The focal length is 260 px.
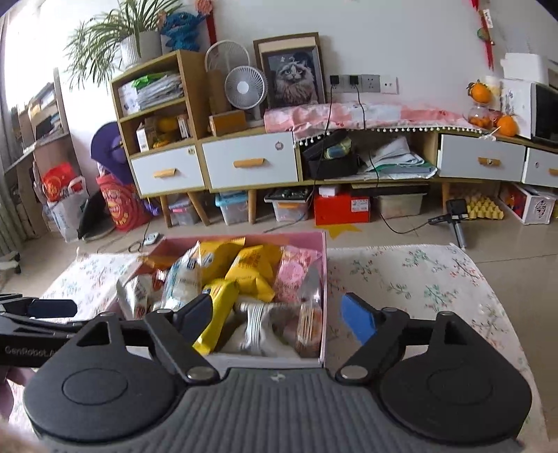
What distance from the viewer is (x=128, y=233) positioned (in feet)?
4.135

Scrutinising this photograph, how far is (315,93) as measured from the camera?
1005 millimetres

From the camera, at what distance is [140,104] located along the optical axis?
879 millimetres

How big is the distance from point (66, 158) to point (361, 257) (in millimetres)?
1999

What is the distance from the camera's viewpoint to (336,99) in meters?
1.003

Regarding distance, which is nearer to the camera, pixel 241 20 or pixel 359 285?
pixel 359 285

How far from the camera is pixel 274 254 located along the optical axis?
32.2cm

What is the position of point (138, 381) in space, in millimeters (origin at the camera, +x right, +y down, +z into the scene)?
(-33, 34, 48)

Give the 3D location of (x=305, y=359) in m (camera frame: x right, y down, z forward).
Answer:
(0.022, 0.095, 0.184)

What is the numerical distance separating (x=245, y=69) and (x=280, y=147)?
0.362 metres

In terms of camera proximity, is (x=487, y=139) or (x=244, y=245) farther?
(x=487, y=139)

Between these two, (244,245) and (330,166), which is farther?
(330,166)

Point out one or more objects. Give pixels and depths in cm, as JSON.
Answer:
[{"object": "low cabinet", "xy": [244, 164], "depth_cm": 95.7}, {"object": "cracker packet", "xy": [309, 324], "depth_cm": 21.5}, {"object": "box", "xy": [323, 279], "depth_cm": 26.2}]

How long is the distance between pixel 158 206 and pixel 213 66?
0.733m

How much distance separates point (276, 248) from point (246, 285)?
7.9cm

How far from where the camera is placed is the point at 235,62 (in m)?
0.942

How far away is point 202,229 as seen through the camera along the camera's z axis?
3.864 ft

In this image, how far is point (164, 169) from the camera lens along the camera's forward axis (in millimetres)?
1033
